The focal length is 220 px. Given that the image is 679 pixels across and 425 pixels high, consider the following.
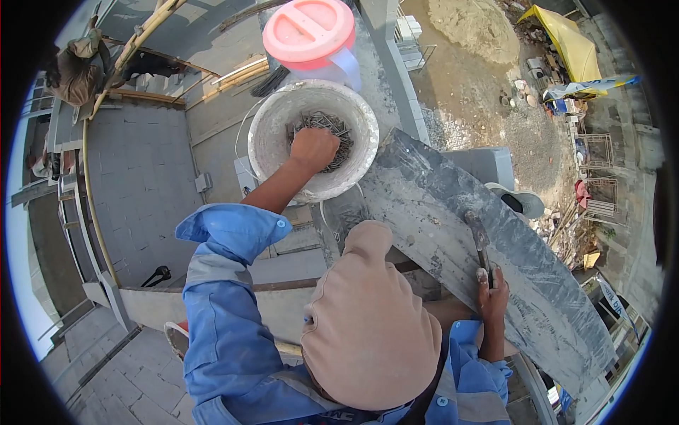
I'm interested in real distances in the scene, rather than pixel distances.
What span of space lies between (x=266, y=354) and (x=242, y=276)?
122mm

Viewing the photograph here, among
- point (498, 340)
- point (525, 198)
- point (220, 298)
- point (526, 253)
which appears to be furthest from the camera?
point (525, 198)

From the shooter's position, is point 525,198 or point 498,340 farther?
point 525,198

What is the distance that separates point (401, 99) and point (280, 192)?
1560mm

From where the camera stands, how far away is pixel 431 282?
543 millimetres

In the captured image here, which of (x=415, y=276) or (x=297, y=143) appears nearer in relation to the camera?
(x=297, y=143)

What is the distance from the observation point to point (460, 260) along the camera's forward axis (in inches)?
17.29

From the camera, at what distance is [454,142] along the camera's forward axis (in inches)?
177.74

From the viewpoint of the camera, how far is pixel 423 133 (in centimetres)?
145.3

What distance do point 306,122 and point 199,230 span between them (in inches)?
13.89

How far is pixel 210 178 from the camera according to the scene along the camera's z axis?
252.9cm

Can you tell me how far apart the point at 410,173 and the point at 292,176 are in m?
0.28

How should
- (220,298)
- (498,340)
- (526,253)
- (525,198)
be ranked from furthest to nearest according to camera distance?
(525,198) > (526,253) > (498,340) > (220,298)

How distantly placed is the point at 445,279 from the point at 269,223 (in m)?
0.41

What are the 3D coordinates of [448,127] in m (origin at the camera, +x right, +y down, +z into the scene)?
(2.688, -2.175, 4.477)

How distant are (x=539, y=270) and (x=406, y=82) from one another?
1529 mm

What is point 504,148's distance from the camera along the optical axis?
54.7 cm

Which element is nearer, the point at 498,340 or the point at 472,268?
the point at 498,340

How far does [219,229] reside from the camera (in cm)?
29.1

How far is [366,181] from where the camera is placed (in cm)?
54.0

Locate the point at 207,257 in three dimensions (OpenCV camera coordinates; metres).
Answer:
(-0.186, 0.058, 0.266)

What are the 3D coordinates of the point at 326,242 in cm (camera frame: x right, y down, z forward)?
(-3.4, 7.3, 61.0)

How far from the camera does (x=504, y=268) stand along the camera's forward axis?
0.39m
